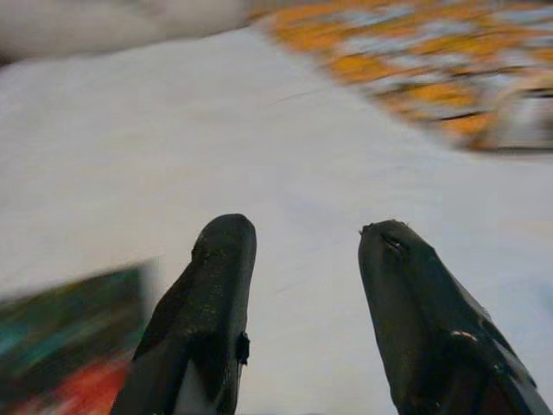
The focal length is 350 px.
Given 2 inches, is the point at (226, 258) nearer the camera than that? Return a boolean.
False
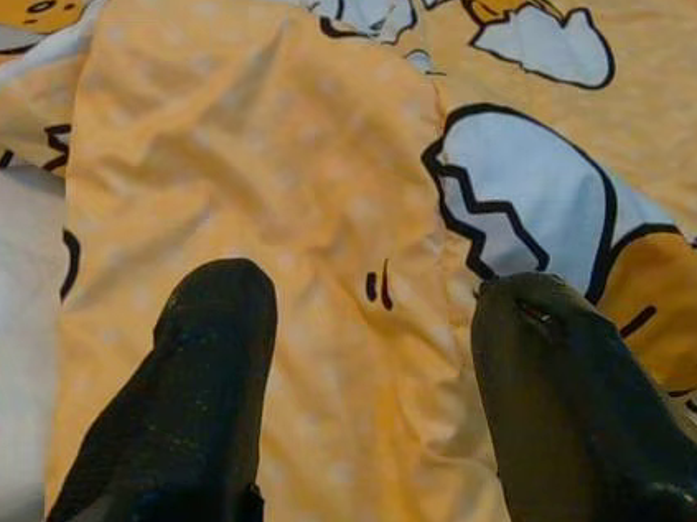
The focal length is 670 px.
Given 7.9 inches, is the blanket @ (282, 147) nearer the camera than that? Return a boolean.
False
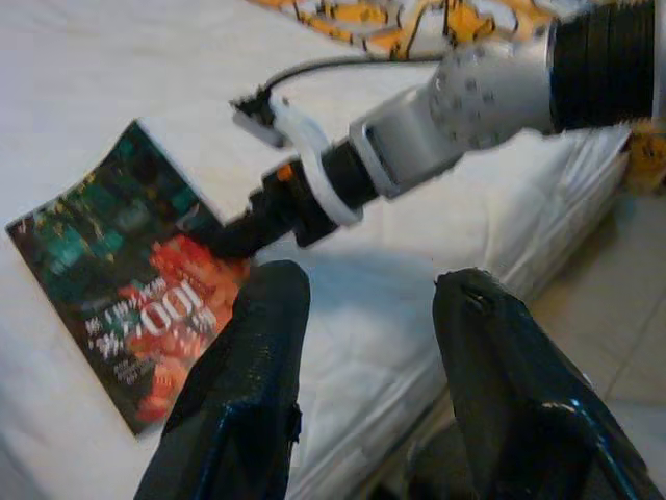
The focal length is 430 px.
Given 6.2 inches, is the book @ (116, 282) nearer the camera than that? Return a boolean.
False
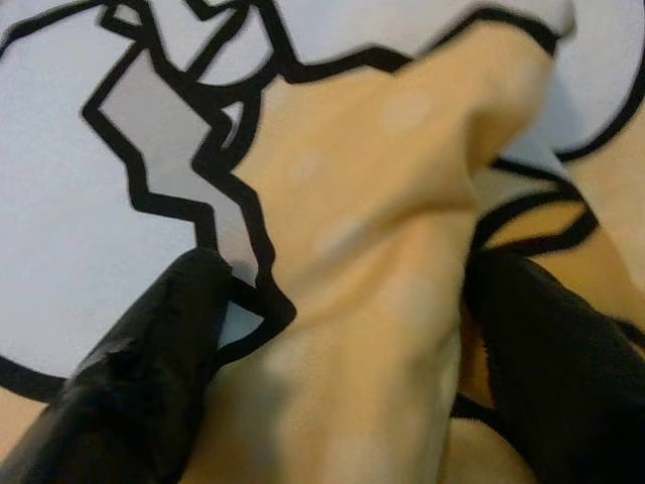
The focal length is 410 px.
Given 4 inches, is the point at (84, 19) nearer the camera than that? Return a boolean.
False
